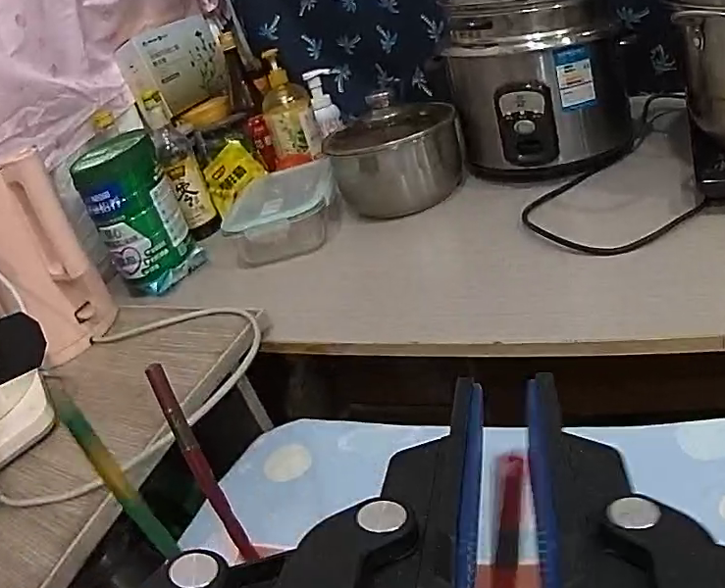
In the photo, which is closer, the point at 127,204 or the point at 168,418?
the point at 168,418

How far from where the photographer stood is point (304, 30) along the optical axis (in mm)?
1108

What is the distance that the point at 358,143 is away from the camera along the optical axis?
0.767 meters

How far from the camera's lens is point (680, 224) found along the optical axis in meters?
0.570

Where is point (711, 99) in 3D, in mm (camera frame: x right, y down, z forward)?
(370, -211, 553)

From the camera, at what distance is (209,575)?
0.069 metres

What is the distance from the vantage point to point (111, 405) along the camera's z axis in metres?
0.572

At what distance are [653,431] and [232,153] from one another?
2.481 feet

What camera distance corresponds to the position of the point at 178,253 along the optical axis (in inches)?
32.73

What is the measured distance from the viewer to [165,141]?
884 mm

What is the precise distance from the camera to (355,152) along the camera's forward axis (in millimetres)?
763

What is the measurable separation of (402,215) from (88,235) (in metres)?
0.456

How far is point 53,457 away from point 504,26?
0.681 m

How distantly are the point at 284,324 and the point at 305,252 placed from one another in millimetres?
158

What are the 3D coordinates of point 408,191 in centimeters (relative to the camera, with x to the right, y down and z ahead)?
(5.8, -13.2, 78.0)

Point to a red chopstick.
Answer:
[507,531]

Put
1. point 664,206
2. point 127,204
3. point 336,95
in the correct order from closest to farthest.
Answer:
1. point 664,206
2. point 127,204
3. point 336,95

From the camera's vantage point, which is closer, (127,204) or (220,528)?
(220,528)
